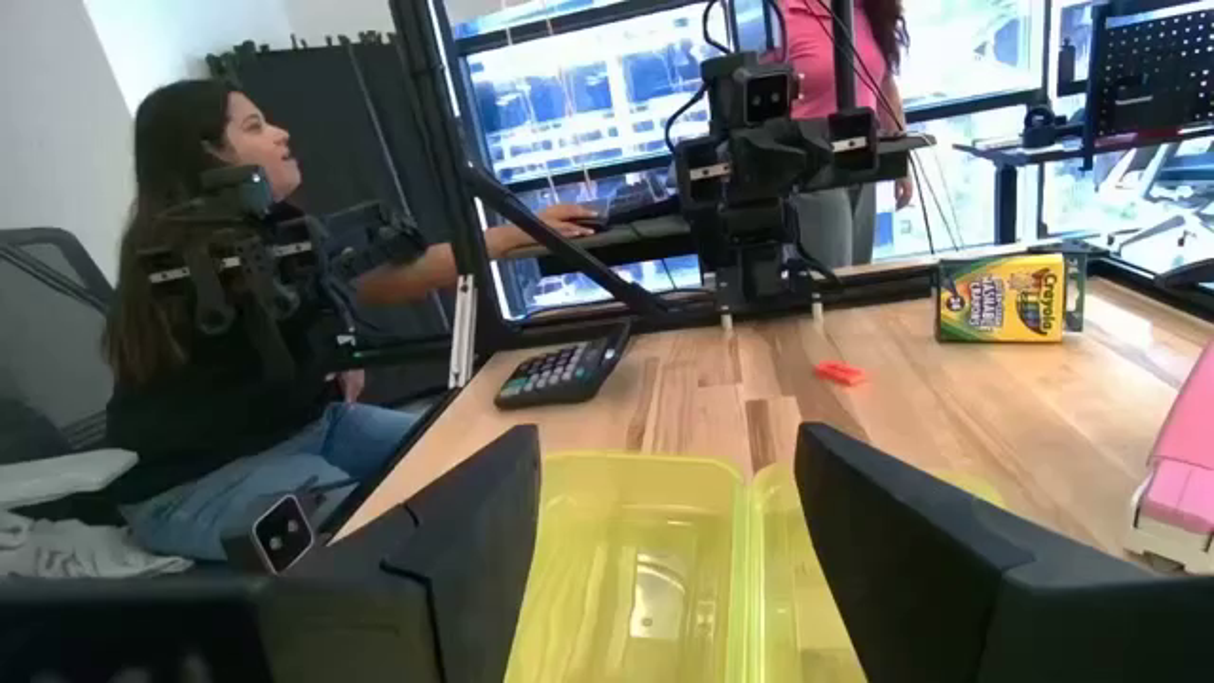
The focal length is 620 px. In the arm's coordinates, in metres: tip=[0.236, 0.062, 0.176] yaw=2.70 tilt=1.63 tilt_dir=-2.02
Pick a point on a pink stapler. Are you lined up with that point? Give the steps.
Pink stapler: at (1169, 534)
Where the gripper would land if it went straight down: below the image
Gap right in the image ≈ 0.230 m
Gap up in the image ≈ 0.155 m
Image right, in the arm's axes = (cos(yaw), sin(yaw)) = (cos(2.70), sin(2.70)) = (-0.904, 0.427)
Image up, in the arm's axes = (-sin(yaw), cos(yaw)) = (-0.427, -0.904)
Move = gap right · image right + gap up · image up = 0.230 · (-0.904, 0.427) + 0.155 · (-0.427, -0.904) = (-0.274, -0.042) m
Goal = tip + move = (0.236, 0.062) + (-0.274, -0.042) = (-0.038, 0.020) m
Distance to move = √((-0.274)² + (-0.042)²) = 0.277 m
Lined up (within 0.02 m)? 0.277 ≥ 0.02, so no
